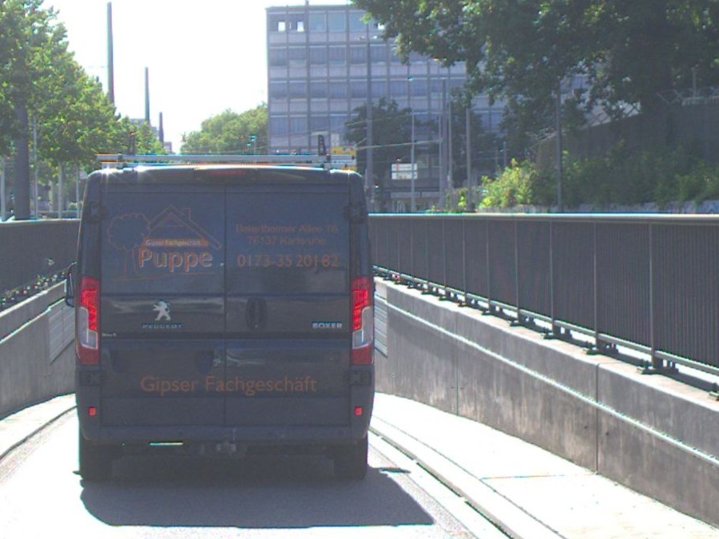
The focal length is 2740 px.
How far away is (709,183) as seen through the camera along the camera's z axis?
183 feet

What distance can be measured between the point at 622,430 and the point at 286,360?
247cm

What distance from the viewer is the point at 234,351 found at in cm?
1785

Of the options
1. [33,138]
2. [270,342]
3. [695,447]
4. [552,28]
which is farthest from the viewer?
[552,28]

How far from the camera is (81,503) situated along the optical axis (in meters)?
17.4

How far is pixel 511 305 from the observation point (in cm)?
2758

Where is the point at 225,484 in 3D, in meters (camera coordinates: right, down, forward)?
(-0.94, 1.50, 19.17)

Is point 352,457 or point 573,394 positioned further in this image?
point 573,394

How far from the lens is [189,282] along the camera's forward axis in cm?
1783

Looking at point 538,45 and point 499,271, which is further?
point 538,45

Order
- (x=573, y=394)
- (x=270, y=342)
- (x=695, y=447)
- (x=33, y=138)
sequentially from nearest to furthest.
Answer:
(x=695, y=447) < (x=270, y=342) < (x=573, y=394) < (x=33, y=138)

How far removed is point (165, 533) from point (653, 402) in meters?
3.47

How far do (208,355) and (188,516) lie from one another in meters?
1.51

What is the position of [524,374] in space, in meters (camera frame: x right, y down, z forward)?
(1.48, 0.94, 24.61)

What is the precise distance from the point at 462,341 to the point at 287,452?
13.1 m

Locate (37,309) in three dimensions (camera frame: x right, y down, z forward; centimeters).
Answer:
(-378, 47, 3201)

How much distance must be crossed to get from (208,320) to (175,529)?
2542mm

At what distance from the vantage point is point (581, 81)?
68796 mm

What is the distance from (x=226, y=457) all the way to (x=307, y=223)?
160cm

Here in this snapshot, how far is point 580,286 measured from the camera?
2238 cm

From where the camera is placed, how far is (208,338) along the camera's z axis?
701 inches

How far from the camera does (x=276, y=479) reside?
19.7 m

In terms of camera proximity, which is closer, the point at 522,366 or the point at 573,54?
the point at 522,366
